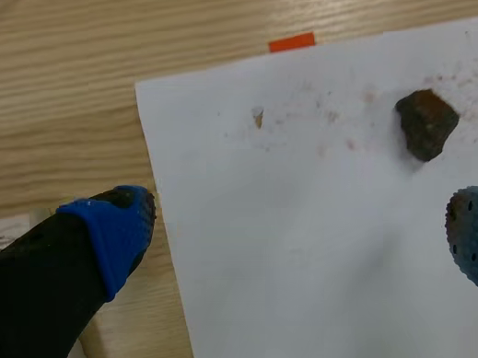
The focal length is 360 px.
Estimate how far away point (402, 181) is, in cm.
16.4
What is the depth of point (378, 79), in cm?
15.8
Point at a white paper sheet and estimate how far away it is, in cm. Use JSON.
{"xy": [330, 303], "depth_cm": 17.2}
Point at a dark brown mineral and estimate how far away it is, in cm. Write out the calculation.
Position in the image: (427, 119)
Edges: (401, 100), (444, 143)
Apparent span = sqrt((444 - 401)**2 + (143 - 100)**2) = 61 px
Actual span ~ 2.5 cm
Depth = focal length * actual span / apparent span = 360 * 2.5 / 61 = 14.8 cm
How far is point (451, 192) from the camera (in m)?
0.165
